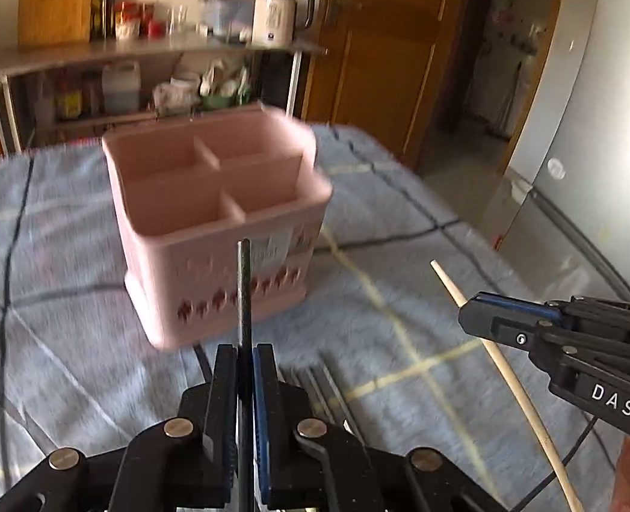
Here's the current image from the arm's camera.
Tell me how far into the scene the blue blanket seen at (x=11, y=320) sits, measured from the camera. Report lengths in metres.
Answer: I'd say 0.23 m.
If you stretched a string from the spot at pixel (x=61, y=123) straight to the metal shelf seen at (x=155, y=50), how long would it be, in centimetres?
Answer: I'd say 56 cm.
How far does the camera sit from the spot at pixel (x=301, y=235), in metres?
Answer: 0.28 m from the camera.
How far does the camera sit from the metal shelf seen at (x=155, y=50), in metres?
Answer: Somewhere near 0.95 m.
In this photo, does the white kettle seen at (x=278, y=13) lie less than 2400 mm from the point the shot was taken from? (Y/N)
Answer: Y
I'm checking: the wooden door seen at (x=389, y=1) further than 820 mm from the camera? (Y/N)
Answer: Y
